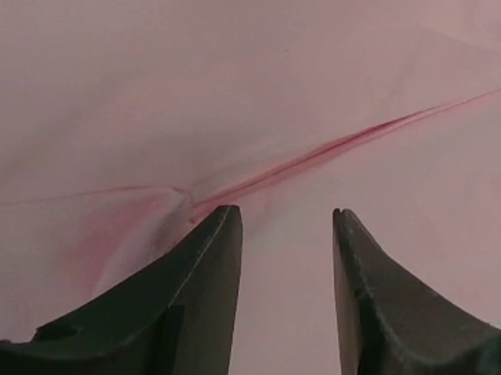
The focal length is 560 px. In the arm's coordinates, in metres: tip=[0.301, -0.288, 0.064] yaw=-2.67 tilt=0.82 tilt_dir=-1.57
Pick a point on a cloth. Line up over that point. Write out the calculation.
Cloth: pixel (480, 40)
Spot straight below the gripper: (224, 179)
Error right in the picture ≈ 0.118 m
Error up in the picture ≈ 0.050 m
Picture right, in the arm's axes = (cos(yaw), sin(yaw)) = (cos(-2.67), sin(-2.67)) = (-0.891, -0.454)
Picture up, in the arm's axes = (-sin(yaw), cos(yaw)) = (0.454, -0.891)
Move = error right × picture right + error up × picture up = 0.118 × (-0.891, -0.454) + 0.050 × (0.454, -0.891) = (-0.082, -0.098) m
Target = tip + move = (0.301, -0.288) + (-0.082, -0.098) = (0.219, -0.386) m
Length of the move = √((-0.082)² + (-0.098)²) = 0.128 m
Already lined up (within 0.02 m)? 0.128 ≥ 0.02, so no
